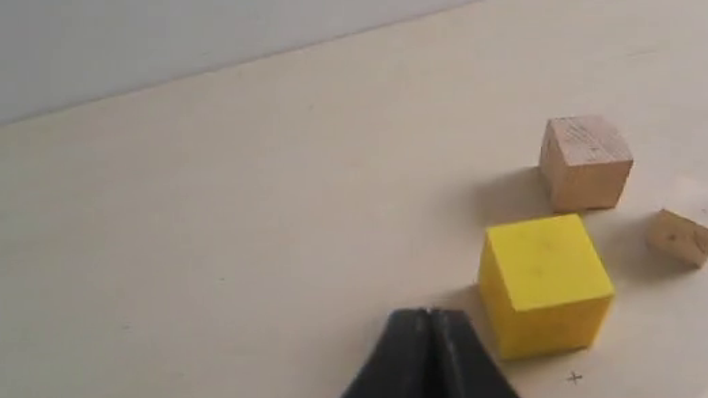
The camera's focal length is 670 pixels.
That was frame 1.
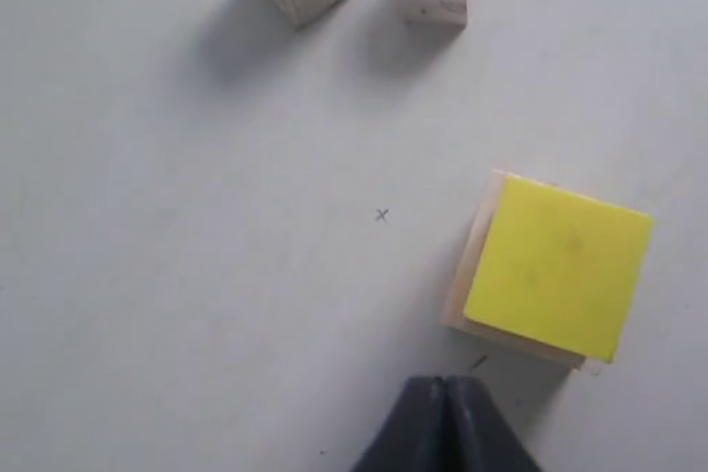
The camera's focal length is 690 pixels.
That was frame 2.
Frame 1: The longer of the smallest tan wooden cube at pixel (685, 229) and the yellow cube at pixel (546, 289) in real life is the yellow cube.
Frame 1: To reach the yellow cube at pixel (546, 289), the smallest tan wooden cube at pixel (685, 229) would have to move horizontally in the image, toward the left.
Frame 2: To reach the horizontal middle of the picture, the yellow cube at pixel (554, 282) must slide left.
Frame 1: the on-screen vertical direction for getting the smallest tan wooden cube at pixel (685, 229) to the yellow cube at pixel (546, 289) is down
